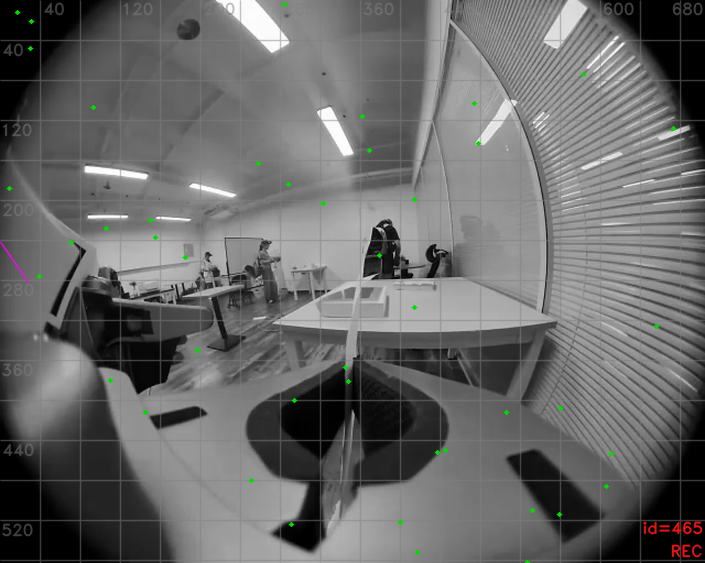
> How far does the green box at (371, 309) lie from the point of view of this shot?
0.6 meters.
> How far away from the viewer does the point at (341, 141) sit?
2.2 meters.
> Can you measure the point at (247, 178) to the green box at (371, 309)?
5.4 meters.
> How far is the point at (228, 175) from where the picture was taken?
3.5 meters.
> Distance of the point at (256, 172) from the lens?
3.7 meters.
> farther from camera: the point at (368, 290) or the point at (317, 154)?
The point at (317, 154).
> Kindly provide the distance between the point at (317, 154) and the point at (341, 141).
1.7 meters.
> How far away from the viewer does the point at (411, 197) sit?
3.6 meters.
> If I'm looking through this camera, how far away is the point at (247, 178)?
3.9 meters.
